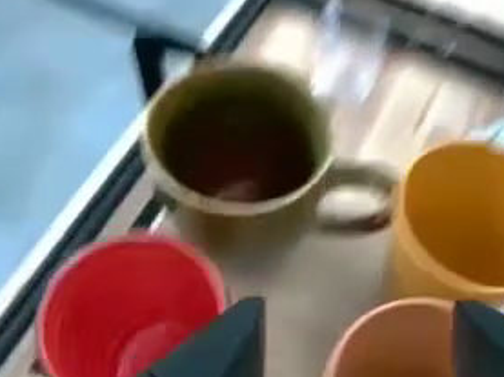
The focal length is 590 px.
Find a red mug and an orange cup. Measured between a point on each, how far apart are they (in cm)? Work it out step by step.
Red mug: pixel (135, 294), depth ≈ 30.4 cm
Orange cup: pixel (483, 230), depth ≈ 32.6 cm
Difference in the image plane ≈ 18.9 cm
Depth difference = 32.6 - 30.4 = 2.2 cm
Total distance = sqrt(difference in the image plane^2 + depth difference^2) = sqrt(18.9^2 + 2.2^2) = 19.0 cm
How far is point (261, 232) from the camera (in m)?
0.31
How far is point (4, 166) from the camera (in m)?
1.56
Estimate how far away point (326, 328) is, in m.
0.38
